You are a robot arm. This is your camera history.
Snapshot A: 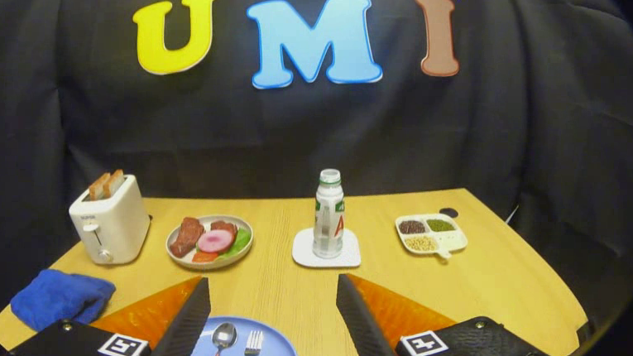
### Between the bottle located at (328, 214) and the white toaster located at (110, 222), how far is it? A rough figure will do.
17 inches

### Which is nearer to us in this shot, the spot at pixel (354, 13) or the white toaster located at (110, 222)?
The white toaster located at (110, 222)

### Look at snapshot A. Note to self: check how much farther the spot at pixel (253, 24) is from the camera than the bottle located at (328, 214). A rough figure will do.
4 inches

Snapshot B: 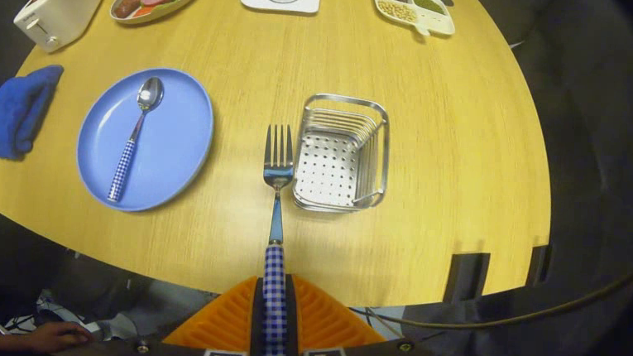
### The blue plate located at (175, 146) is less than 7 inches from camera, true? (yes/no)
No

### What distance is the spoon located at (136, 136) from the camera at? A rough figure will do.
11 inches

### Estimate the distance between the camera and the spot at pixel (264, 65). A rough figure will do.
14 inches

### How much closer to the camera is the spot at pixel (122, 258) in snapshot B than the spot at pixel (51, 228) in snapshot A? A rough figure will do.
16 inches

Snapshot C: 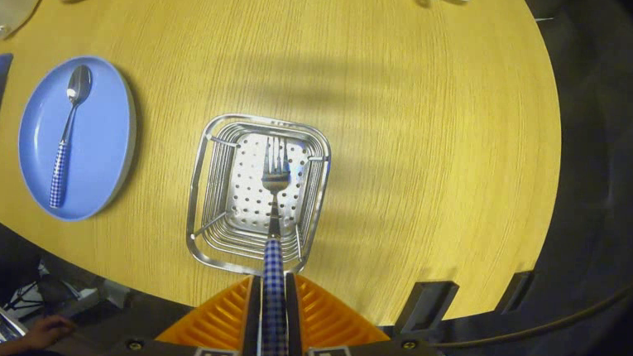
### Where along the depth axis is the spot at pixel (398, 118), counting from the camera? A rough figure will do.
10 inches

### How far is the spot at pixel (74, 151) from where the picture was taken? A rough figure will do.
9 inches

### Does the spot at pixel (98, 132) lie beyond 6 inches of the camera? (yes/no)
Yes

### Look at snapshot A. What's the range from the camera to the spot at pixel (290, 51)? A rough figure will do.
26 inches

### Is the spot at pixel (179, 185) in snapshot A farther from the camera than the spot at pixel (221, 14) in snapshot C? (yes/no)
Yes

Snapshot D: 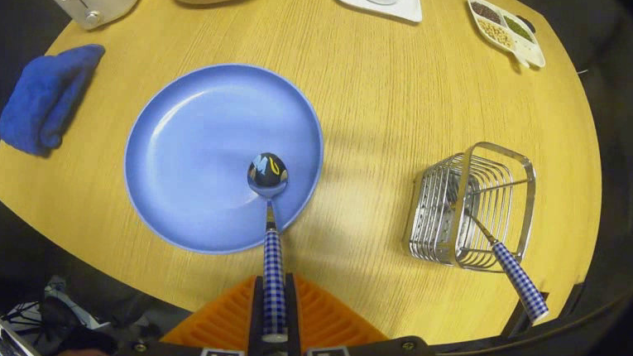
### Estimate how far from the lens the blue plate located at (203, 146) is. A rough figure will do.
10 inches

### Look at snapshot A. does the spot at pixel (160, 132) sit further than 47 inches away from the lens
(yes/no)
No

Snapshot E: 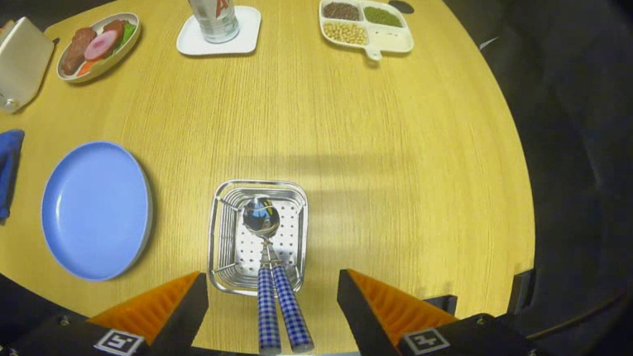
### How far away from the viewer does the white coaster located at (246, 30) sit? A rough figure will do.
15 inches

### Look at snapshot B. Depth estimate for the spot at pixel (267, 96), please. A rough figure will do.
13 inches

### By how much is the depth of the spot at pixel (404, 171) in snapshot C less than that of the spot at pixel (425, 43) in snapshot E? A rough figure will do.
6 inches

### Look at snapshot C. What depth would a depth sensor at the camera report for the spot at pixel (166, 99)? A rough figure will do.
9 inches

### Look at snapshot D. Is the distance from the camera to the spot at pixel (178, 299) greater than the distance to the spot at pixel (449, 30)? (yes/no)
No

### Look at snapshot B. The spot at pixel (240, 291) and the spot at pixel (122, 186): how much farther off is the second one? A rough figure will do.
6 inches

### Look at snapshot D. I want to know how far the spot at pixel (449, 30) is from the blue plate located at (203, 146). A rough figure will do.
16 inches

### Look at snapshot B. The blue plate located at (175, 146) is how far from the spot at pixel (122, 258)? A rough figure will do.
7 inches

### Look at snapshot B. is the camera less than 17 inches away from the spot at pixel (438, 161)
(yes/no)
Yes

